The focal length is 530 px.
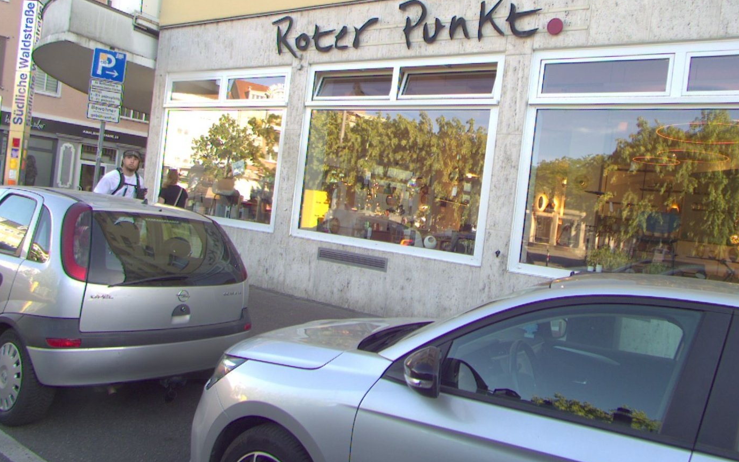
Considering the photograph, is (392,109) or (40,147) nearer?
(392,109)

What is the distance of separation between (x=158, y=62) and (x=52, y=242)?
808 cm

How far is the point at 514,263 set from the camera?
629 centimetres

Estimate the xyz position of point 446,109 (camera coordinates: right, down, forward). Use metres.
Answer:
(1.02, -1.54, 6.90)

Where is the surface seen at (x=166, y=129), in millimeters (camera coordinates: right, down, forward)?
(-3821, -1862, 10394)

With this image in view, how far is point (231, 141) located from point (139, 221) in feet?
27.0

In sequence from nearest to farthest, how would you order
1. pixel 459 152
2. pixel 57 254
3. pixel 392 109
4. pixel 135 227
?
pixel 57 254 < pixel 135 227 < pixel 392 109 < pixel 459 152

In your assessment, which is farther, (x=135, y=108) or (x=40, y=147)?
(x=40, y=147)

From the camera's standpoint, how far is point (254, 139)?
614 inches

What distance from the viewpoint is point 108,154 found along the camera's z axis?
91.0 ft

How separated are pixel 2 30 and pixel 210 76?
19.7 metres

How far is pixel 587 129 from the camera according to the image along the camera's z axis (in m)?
11.0

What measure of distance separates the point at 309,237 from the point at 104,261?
190 inches

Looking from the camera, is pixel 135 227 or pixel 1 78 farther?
pixel 1 78

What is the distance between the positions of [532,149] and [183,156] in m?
7.32

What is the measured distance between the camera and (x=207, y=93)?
443 inches

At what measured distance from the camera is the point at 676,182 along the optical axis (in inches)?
560

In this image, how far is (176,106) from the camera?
399 inches

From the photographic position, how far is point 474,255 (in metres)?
6.85

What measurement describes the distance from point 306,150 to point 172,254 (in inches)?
173

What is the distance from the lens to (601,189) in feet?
36.1

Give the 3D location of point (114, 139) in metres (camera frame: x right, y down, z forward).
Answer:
(-12.06, -4.20, 26.30)

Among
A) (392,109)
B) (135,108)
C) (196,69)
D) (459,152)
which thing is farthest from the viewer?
(135,108)
